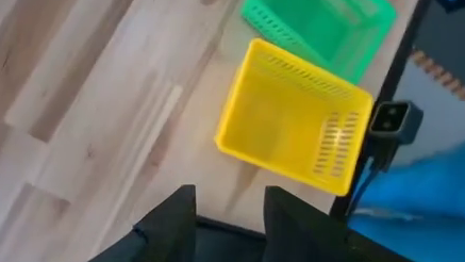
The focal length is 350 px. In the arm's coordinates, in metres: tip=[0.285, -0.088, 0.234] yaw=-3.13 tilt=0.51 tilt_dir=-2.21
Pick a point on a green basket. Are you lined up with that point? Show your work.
Green basket: at (316, 7)
Going straight down, the gripper lands at: (135, 173)
Error right in the picture ≈ 0.212 m
Error up in the picture ≈ 0.198 m
Picture right, in the arm's axes = (cos(yaw), sin(yaw)) = (cos(-3.13), sin(-3.13)) = (-1.000, -0.012)
Picture up, in the arm's axes = (-sin(yaw), cos(yaw)) = (0.012, -1.000)
Move = error right × picture right + error up × picture up = 0.212 × (-1.000, -0.012) + 0.198 × (0.012, -1.000) = (-0.210, -0.201) m
Goal = tip + move = (0.285, -0.088) + (-0.210, -0.201) = (0.075, -0.289) m
Length of the move = √((-0.210)² + (-0.201)²) = 0.291 m
Lined up (within 0.02 m)? 0.291 ≥ 0.02, so no
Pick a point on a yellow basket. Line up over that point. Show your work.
Yellow basket: at (295, 116)
Going straight down, the gripper lands at: (135, 173)
Error right in the picture ≈ 0.184 m
Error up in the picture ≈ 0.065 m
Picture right, in the arm's axes = (cos(yaw), sin(yaw)) = (cos(-3.13), sin(-3.13)) = (-1.000, -0.012)
Picture up, in the arm's axes = (-sin(yaw), cos(yaw)) = (0.012, -1.000)
Move = error right × picture right + error up × picture up = 0.184 × (-1.000, -0.012) + 0.065 × (0.012, -1.000) = (-0.183, -0.067) m
Goal = tip + move = (0.285, -0.088) + (-0.183, -0.067) = (0.102, -0.155) m
Length of the move = √((-0.183)² + (-0.067)²) = 0.195 m
Lined up to begin with (within 0.02 m)? 0.195 ≥ 0.02, so no
